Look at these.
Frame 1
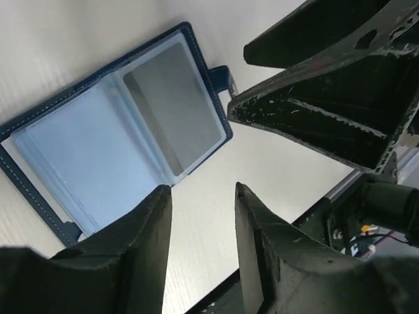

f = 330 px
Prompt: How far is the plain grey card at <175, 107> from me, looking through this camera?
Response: 24.2 centimetres

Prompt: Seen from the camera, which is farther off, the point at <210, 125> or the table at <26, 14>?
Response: the point at <210, 125>

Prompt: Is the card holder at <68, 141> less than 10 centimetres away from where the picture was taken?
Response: no

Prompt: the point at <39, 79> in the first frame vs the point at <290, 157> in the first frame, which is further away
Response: the point at <290, 157> in the first frame

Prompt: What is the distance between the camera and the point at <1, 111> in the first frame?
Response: 17.7 centimetres

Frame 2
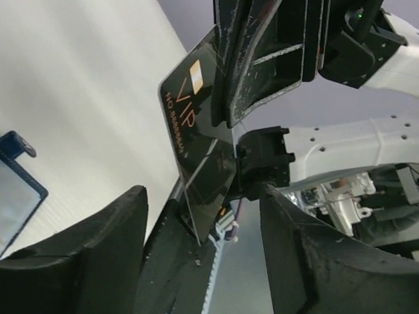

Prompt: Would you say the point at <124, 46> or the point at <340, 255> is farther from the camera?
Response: the point at <124, 46>

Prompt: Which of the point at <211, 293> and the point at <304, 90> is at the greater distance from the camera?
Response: the point at <304, 90>

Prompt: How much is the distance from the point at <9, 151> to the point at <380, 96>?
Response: 71.2 centimetres

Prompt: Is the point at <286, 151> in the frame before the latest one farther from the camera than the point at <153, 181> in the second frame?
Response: no

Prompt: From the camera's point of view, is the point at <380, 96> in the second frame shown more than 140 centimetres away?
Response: no

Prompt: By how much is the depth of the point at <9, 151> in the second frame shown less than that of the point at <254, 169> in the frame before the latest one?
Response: 5.7 centimetres

